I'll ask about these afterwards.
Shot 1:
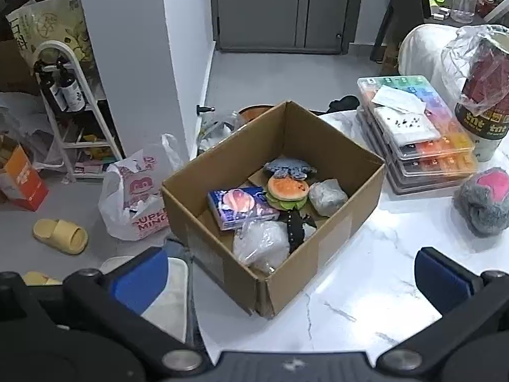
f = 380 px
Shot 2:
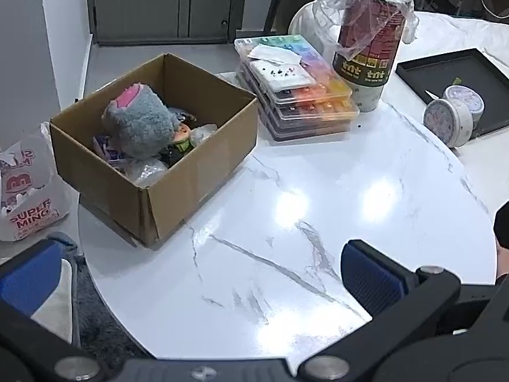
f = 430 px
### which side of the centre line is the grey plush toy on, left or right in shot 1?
right

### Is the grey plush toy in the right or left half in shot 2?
left

